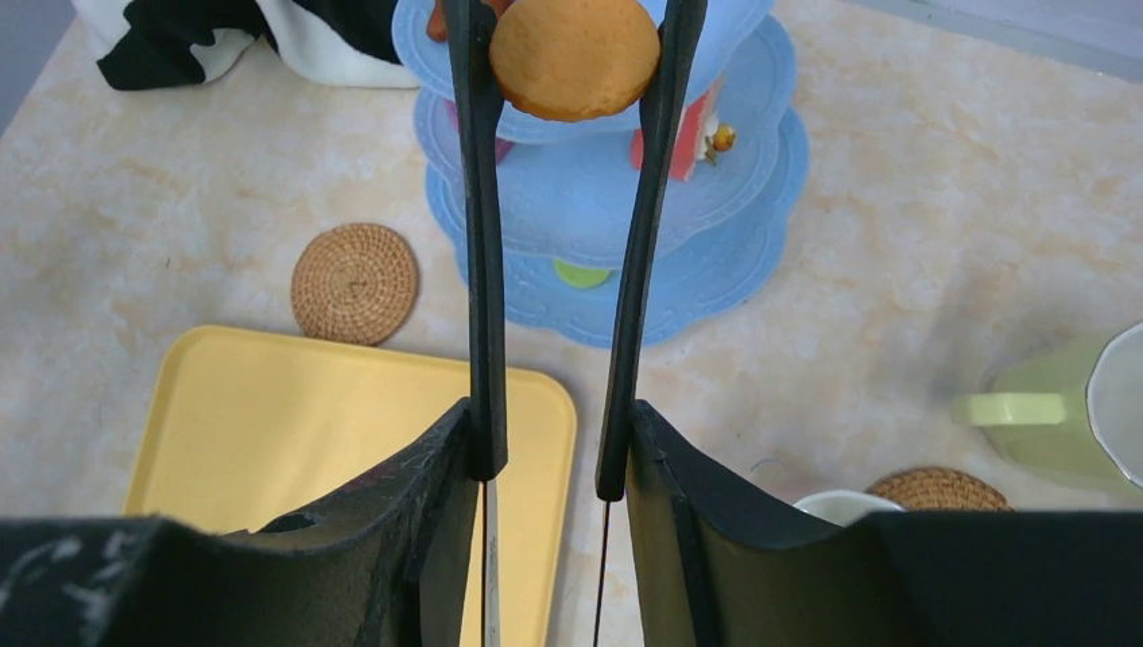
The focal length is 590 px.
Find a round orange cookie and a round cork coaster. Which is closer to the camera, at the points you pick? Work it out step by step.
Round orange cookie: pixel (573, 53), depth: about 11.5 cm
Round cork coaster: pixel (355, 282), depth: about 43.1 cm
Compare the depths: 11.5 < 43.1
Closer: round orange cookie
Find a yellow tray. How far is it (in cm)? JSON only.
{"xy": [275, 405], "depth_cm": 41.7}
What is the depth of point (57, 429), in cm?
44.3
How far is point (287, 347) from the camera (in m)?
0.422
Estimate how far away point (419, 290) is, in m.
0.428
